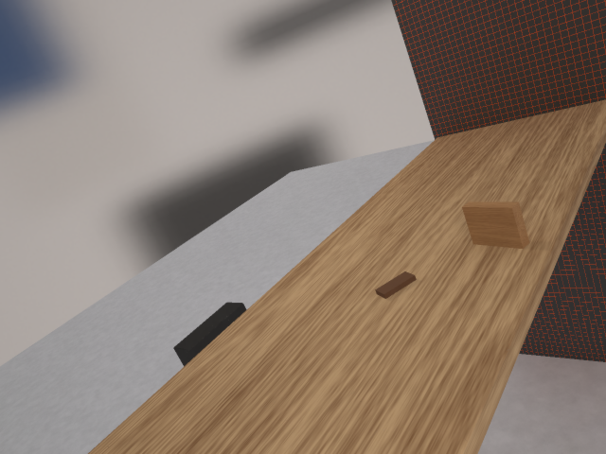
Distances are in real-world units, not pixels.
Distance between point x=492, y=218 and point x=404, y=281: 18.1 centimeters
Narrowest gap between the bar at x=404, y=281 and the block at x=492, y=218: 13.2 centimeters
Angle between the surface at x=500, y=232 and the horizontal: 90 degrees
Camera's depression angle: 17 degrees
